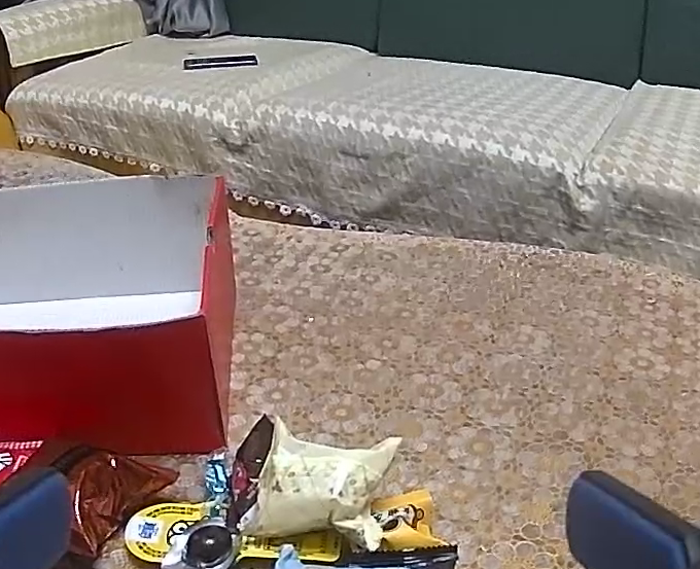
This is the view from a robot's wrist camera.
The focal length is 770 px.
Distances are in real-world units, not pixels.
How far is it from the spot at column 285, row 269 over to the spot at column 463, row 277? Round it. Roughly 16cm
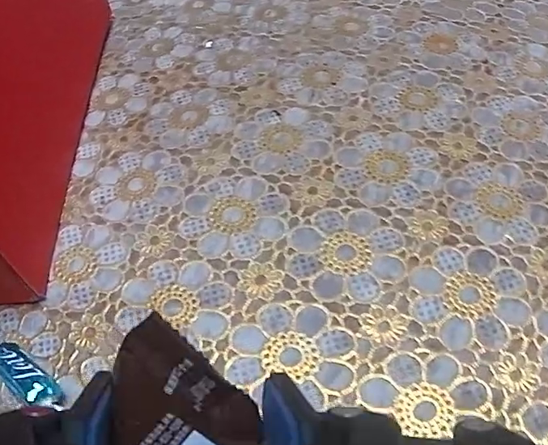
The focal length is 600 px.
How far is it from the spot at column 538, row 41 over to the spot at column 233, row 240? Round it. Roughly 19cm
